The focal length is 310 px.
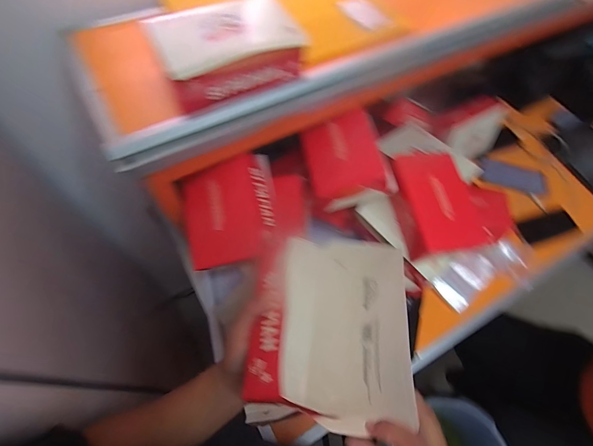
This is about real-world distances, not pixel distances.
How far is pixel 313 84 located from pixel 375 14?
24.3 centimetres

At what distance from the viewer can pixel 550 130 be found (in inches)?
33.71

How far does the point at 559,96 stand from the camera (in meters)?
0.910

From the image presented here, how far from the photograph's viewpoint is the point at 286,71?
1.390 ft

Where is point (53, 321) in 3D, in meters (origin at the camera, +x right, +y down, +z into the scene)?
(-0.595, 0.242, 0.768)

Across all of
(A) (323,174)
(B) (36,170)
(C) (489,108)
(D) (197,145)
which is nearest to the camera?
(D) (197,145)

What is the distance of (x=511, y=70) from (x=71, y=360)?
1455 mm

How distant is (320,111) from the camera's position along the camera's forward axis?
1.604 ft

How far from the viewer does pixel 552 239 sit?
2.328 feet

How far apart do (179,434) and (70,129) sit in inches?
24.88

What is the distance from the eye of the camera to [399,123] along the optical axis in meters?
0.684

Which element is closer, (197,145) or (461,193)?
(197,145)

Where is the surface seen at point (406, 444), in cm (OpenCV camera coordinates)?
(9.3, 18.7, 25.7)

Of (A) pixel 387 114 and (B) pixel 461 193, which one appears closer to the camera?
(B) pixel 461 193

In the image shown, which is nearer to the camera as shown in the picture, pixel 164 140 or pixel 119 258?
pixel 164 140

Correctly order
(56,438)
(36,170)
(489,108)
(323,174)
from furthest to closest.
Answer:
(489,108) > (36,170) > (323,174) > (56,438)

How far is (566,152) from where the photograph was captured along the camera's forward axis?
81.6 cm

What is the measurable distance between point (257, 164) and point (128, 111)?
199mm

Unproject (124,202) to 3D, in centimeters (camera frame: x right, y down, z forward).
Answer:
(-43.0, -5.0, 79.0)

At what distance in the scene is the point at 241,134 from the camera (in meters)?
0.449

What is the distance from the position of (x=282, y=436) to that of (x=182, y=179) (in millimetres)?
436

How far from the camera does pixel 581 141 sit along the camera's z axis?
2.833 ft

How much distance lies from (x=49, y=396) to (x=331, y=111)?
0.524 metres
